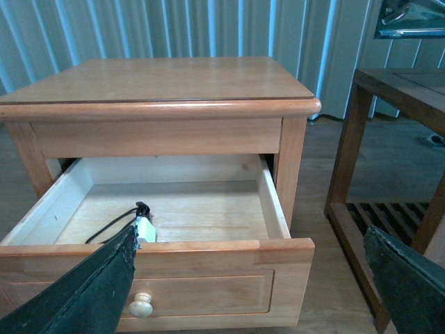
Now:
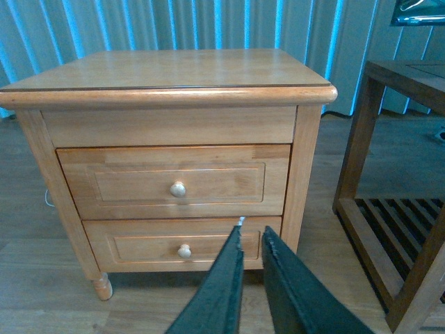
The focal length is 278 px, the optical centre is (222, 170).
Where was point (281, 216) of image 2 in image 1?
hidden
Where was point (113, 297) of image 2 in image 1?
hidden
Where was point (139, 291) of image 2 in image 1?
hidden
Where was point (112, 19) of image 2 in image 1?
[106, 23]
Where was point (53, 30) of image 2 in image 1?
[47, 35]
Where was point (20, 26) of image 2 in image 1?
[14, 30]
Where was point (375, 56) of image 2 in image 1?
[366, 62]
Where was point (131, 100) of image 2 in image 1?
[119, 113]
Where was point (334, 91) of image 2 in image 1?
[317, 104]
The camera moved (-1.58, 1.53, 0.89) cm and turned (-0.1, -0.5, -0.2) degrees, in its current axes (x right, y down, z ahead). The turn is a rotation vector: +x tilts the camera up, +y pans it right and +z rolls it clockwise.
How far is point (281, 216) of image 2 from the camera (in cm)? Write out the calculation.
In image 1: hidden, so can't triangulate
Depth by eye ≈ 51.8 cm
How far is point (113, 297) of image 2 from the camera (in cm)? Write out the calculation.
In image 1: hidden, so can't triangulate
Depth by eye ≈ 66.2 cm
